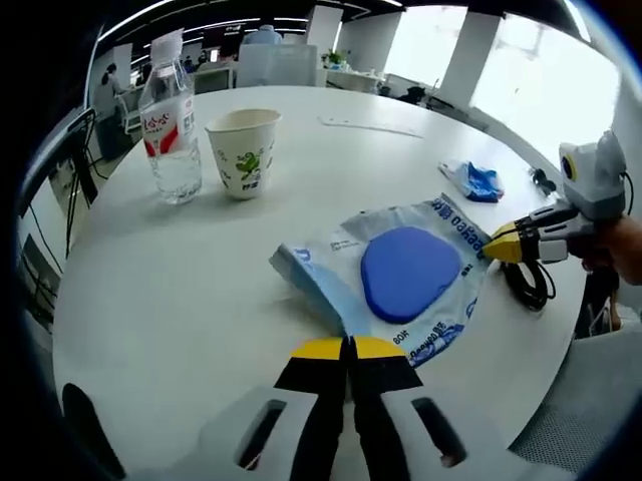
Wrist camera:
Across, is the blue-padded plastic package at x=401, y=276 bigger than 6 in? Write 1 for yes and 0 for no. 0
